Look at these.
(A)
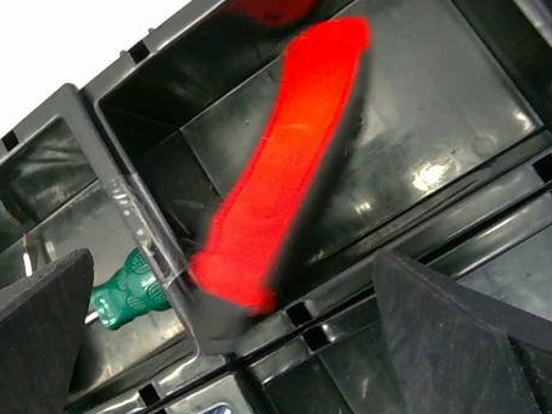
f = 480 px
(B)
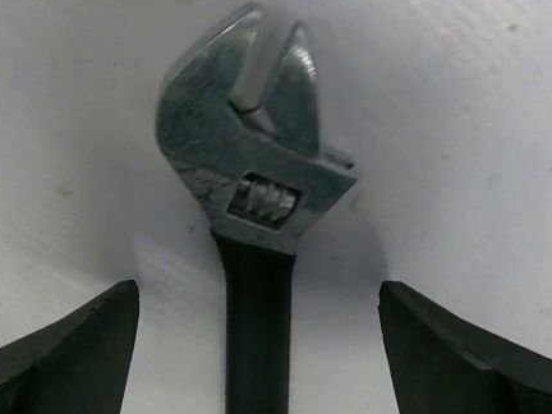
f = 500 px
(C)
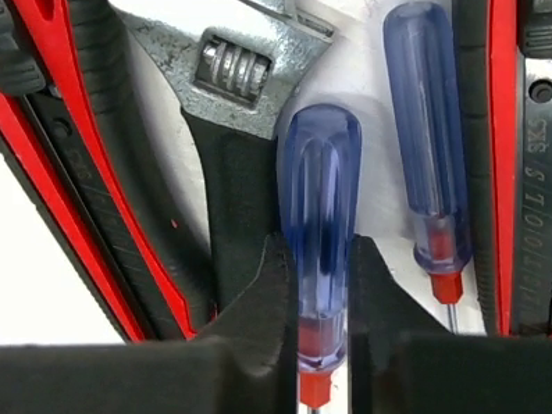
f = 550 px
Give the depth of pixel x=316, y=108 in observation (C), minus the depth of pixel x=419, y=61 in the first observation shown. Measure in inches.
-3.8 inches
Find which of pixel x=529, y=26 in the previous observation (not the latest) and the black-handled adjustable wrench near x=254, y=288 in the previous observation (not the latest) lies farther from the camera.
the black-handled adjustable wrench near x=254, y=288 in the previous observation (not the latest)
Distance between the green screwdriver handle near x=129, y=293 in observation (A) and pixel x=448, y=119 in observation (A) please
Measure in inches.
6.7 inches
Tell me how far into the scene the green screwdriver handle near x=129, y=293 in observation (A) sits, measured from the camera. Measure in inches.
8.8 inches
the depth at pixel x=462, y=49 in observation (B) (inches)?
4.6 inches
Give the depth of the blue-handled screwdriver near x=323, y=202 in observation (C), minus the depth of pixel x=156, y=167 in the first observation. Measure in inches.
-4.2 inches
